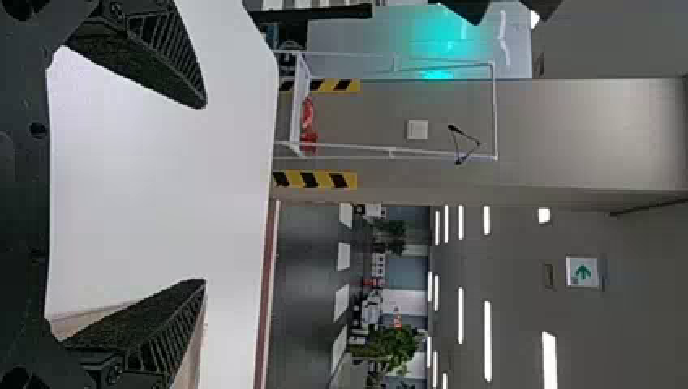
**Question:** Need depth of the point at (632, 320) from the camera.
**Answer:** Estimated at 2.42 meters.

**Question:** The point at (425, 172) — depth?
**Answer:** That's 2.14 meters.

**Question:** Distance, the point at (425, 172) to the point at (593, 333)?
**Answer:** It's about 2.16 meters.

